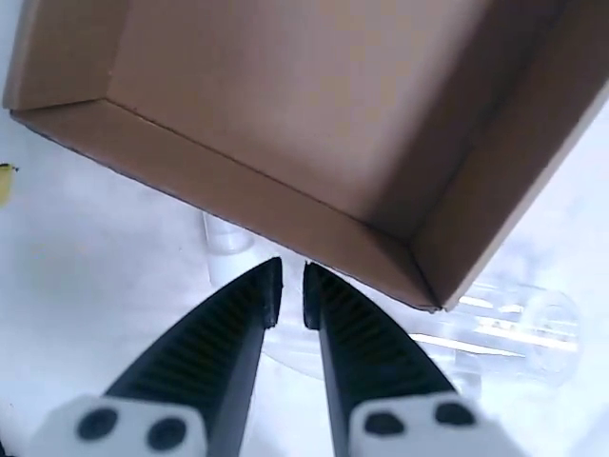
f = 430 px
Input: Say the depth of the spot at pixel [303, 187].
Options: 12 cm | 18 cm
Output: 18 cm
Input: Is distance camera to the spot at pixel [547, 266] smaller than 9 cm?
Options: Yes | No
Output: No
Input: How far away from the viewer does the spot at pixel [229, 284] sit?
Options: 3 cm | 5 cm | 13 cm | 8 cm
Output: 13 cm
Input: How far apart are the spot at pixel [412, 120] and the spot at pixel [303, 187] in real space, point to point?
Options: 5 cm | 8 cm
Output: 5 cm
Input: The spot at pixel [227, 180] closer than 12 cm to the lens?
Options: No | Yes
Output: No
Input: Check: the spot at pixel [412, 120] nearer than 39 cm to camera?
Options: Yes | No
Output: Yes
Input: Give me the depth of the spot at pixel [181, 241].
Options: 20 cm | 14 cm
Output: 20 cm
